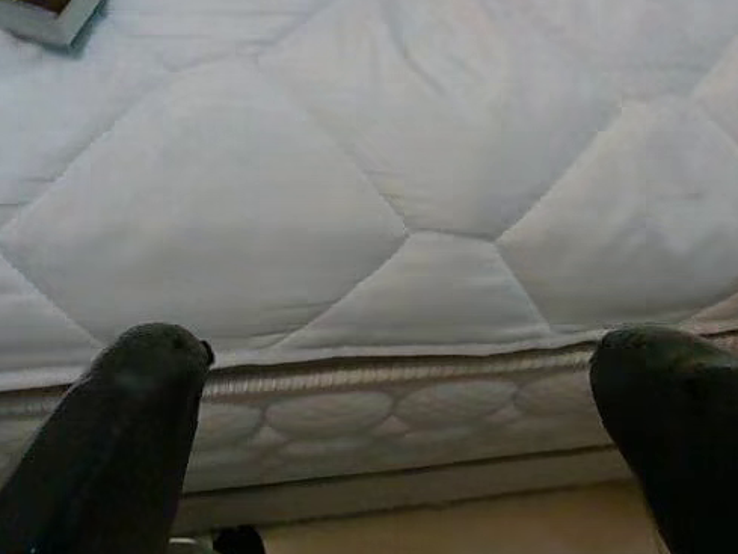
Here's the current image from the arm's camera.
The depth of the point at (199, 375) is 9.3 centimeters.
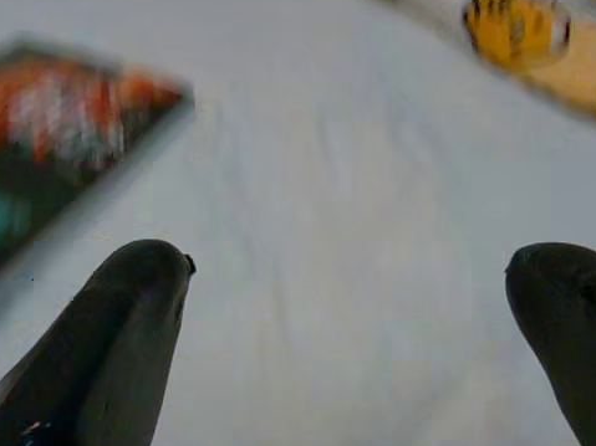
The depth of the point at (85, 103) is 31.3 centimeters.
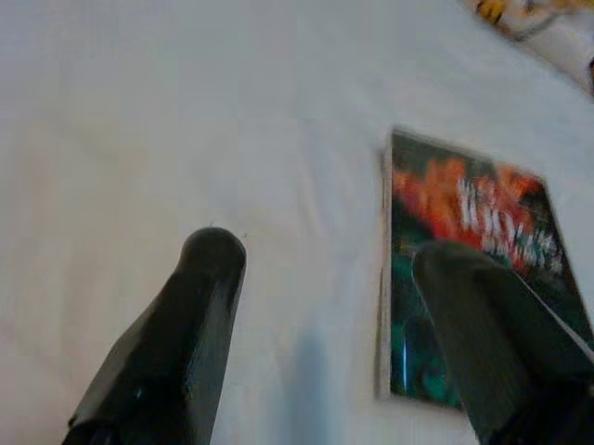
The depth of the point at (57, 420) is 13.1 centimeters.
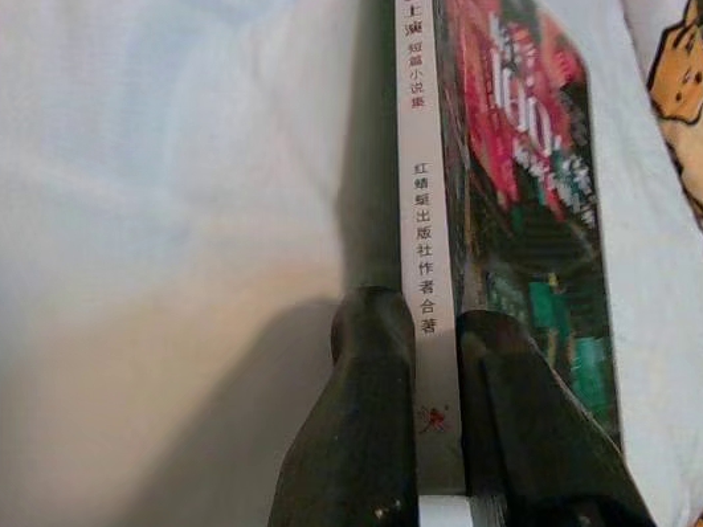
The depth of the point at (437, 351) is 9.6 centimeters.
